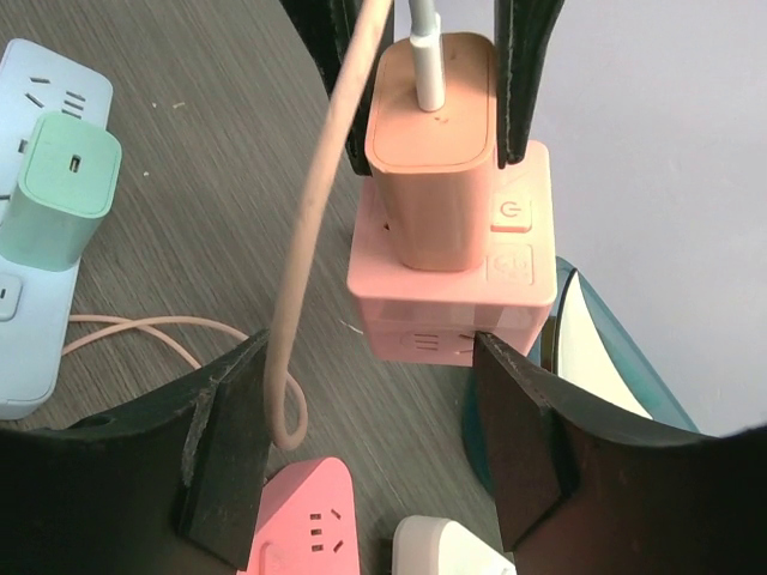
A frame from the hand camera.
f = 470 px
In a sideways sweep starting at the far right edge of the camera view, does the gripper line up with the plug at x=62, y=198 after or before its current spot?

after

If you stood in front of the camera looking at it, would the socket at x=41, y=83 be on your left?

no

Where would the plug land, bottom or top, once the image is given a quarter-turn clockwise?

top

